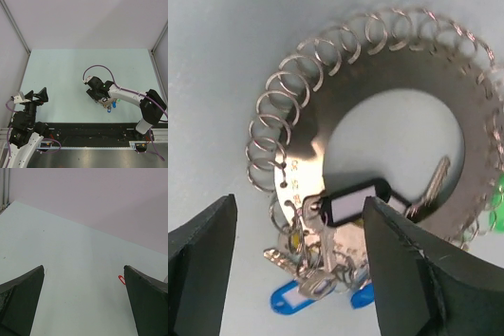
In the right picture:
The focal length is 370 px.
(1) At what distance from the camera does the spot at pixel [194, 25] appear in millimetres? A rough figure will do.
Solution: around 171 mm
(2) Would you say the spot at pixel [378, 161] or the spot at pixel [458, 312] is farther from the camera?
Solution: the spot at pixel [378, 161]
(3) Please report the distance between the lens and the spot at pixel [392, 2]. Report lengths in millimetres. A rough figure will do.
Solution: around 191 mm
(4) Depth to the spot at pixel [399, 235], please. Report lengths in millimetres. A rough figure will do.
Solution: around 101 mm
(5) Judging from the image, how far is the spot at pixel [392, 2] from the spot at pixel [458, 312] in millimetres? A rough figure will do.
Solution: around 169 mm
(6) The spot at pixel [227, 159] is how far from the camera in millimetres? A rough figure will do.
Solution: around 205 mm
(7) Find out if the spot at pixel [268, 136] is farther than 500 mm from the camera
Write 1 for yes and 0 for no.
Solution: 0
